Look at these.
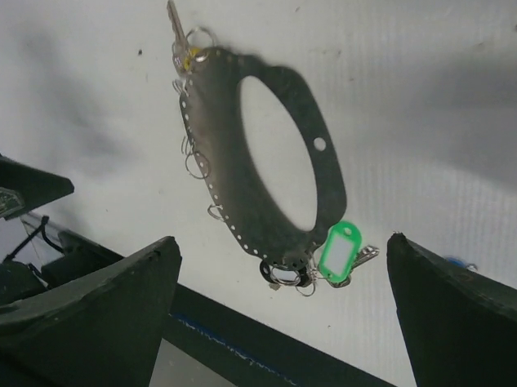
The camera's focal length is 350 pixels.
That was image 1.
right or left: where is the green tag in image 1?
Right.
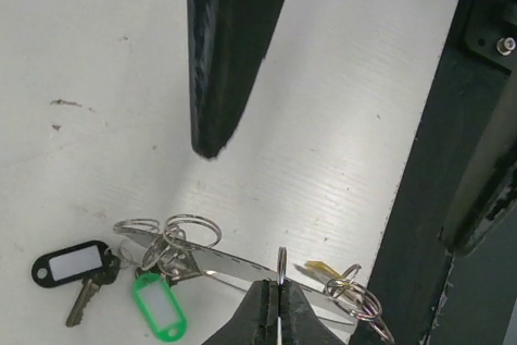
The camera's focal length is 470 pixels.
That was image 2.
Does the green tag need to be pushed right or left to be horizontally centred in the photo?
Right.
